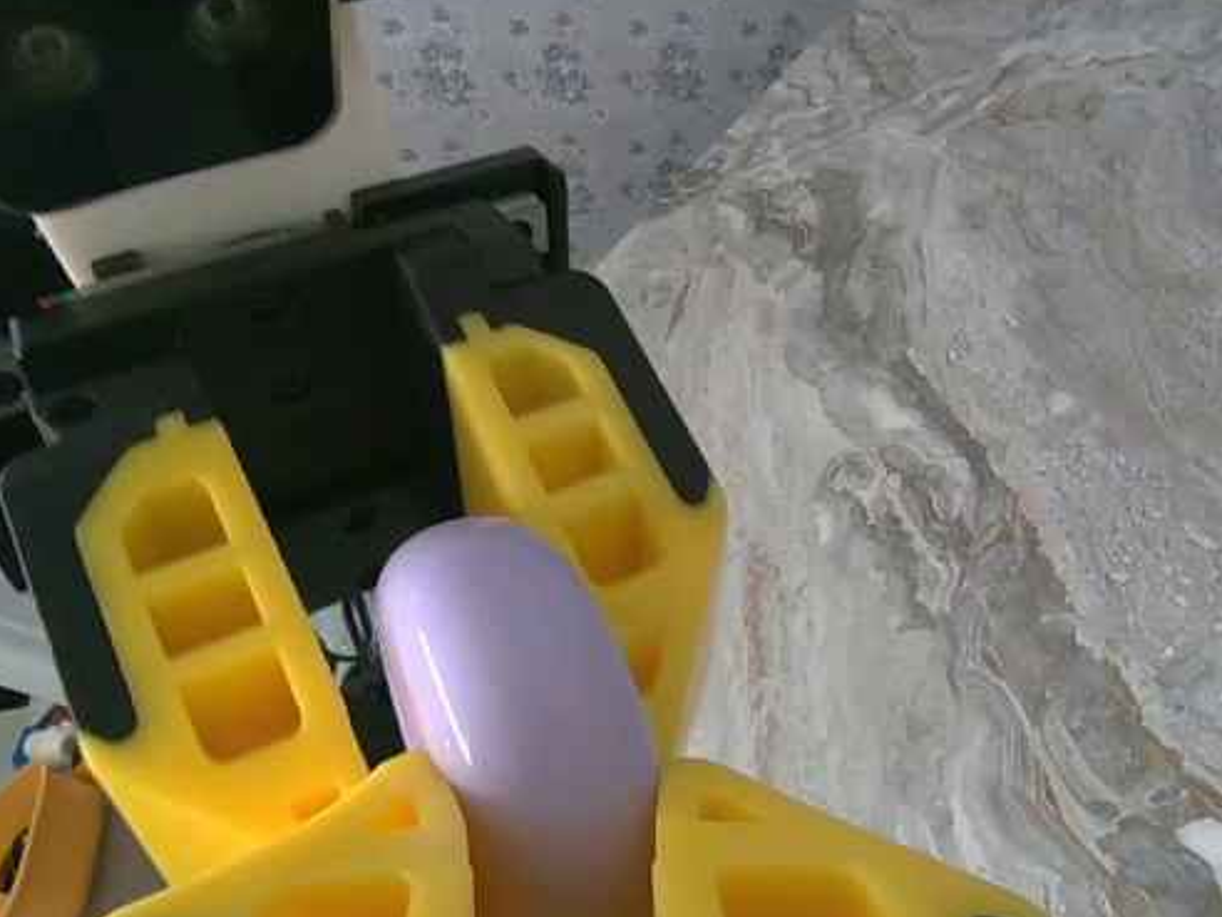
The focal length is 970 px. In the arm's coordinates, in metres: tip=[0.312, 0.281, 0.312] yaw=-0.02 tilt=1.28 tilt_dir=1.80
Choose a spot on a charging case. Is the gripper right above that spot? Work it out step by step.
Charging case: at (512, 759)
Spot straight below the gripper: (563, 814)
Gap right in the image ≈ 0.007 m (measured in the arm's xy plane; from this camera angle, the point appears left of the landing spot)
Gap up in the image ≈ -0.002 m
Image right, in the arm's axes = (cos(yaw), sin(yaw)) = (cos(-0.02), sin(-0.02)) = (1.000, -0.020)
Image up, in the arm's axes = (-sin(yaw), cos(yaw)) = (0.020, 1.000)
Move = gap right × image right + gap up × image up = 0.007 × (1.000, -0.020) + (-0.002) × (0.020, 1.000) = (0.007, -0.002) m
New position = tip + move = (0.312, 0.281) + (0.007, -0.002) = (0.319, 0.279) m
Length of the move = √(0.007² + (-0.002)²) = 0.007 m
Lined up (within 0.02 m)? 0.007 < 0.02, so yes
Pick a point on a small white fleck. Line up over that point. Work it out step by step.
Small white fleck: at (1215, 851)
Spot straight below the gripper: (563, 814)
Gap right in the image ≈ 0.018 m
Gap up in the image ≈ 0.069 m (measured in the arm's xy plane; from this camera angle, the point appears below the landing spot)
Image right, in the arm's axes = (cos(yaw), sin(yaw)) = (cos(-0.02), sin(-0.02)) = (1.000, -0.020)
Image up, in the arm's axes = (-sin(yaw), cos(yaw)) = (0.020, 1.000)
Move = gap right × image right + gap up × image up = 0.018 × (1.000, -0.020) + 0.069 × (0.020, 1.000) = (0.019, 0.069) m
New position = tip + move = (0.312, 0.281) + (0.019, 0.069) = (0.331, 0.350) m
Length of the move = √(0.019² + 0.069²) = 0.072 m
Already lined up (within 0.02 m)? 0.072 ≥ 0.02, so no
